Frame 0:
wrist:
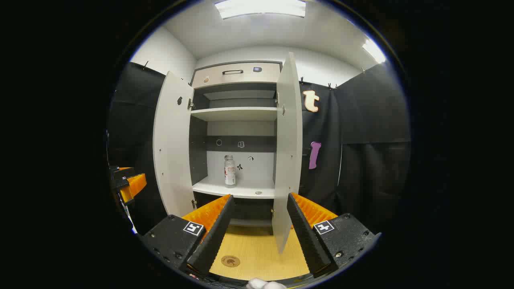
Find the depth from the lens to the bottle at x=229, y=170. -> The camera is 16.1 cm from the bottle at x=229, y=170.
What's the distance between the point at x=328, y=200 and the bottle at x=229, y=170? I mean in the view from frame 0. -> Approximately 30.7 cm.
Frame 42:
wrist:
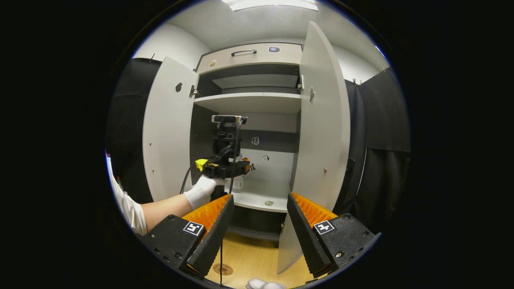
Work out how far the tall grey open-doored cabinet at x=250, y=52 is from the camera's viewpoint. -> I'd say 9.1 cm.
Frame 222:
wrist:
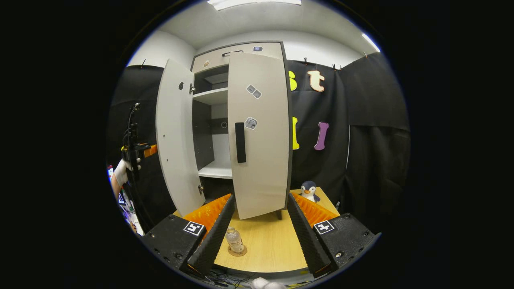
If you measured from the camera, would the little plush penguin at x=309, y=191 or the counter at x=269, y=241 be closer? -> That would be the counter.
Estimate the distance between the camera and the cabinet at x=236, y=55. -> The camera is 9.0 cm from the cabinet at x=236, y=55.
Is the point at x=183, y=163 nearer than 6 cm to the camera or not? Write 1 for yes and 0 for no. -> 0
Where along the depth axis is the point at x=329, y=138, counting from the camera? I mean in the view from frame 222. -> About 26.6 cm.
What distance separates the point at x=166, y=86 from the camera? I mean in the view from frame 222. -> Approximately 8.4 cm.
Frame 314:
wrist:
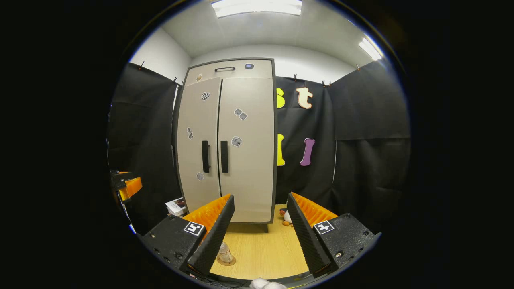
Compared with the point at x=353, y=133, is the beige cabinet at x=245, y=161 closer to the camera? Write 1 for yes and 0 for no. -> 1
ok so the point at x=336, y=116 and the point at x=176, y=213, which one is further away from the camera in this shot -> The farther one is the point at x=336, y=116.
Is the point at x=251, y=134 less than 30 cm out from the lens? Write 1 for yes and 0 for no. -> 1
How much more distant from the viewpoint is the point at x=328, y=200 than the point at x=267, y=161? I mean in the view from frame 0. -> Looks like 10.3 cm.
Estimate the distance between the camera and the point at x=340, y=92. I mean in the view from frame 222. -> The depth is 24.1 cm.
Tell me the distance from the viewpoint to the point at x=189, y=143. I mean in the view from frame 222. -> Maybe 13.3 cm.
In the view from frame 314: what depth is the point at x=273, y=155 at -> I'd estimate 12.7 cm.
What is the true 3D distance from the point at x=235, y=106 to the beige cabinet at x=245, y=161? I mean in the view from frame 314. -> The distance is about 6.2 cm.
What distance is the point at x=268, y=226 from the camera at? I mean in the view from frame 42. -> 13.0 cm, roughly.
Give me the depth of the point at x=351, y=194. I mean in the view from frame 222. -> About 26.3 cm from the camera.
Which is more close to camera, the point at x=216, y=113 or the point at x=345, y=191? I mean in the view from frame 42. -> The closer one is the point at x=216, y=113.
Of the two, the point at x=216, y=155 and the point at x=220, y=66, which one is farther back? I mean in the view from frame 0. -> The more distant is the point at x=216, y=155.
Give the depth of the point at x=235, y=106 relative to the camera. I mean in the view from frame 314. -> Around 11.9 cm.
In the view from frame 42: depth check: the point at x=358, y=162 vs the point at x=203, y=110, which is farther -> The point at x=358, y=162 is the farther one.
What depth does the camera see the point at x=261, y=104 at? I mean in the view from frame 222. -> I'd estimate 10.6 cm.
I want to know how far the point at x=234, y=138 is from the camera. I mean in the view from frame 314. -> About 12.1 cm.
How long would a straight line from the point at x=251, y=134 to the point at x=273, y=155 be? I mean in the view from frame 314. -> Estimated: 3.3 cm.
